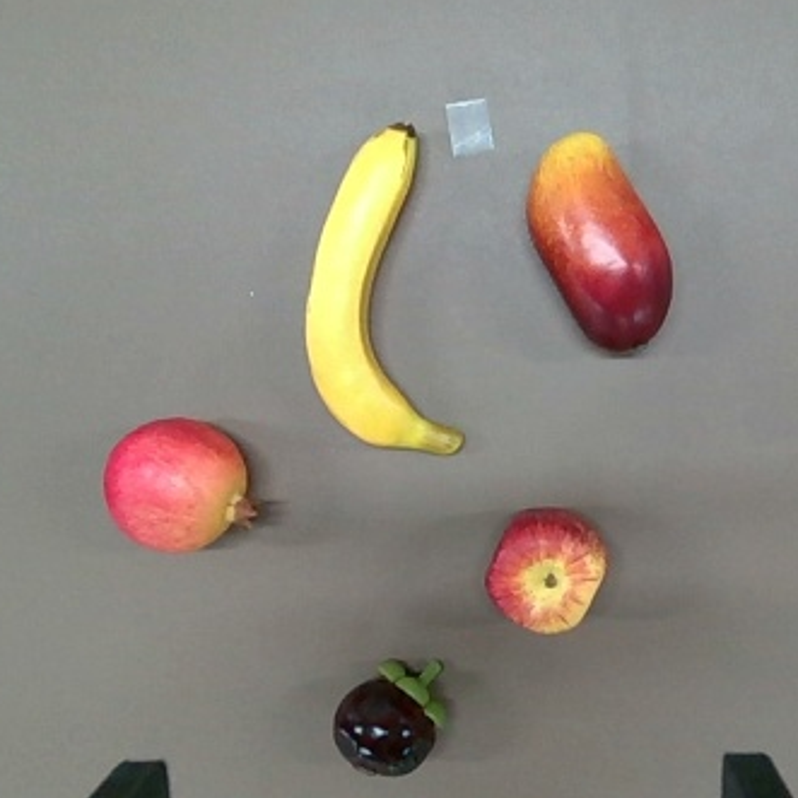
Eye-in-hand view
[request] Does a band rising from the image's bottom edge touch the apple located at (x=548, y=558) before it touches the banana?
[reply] Yes.
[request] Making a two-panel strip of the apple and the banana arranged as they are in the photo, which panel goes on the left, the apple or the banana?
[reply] The banana.
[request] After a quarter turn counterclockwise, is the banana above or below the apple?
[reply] Below.
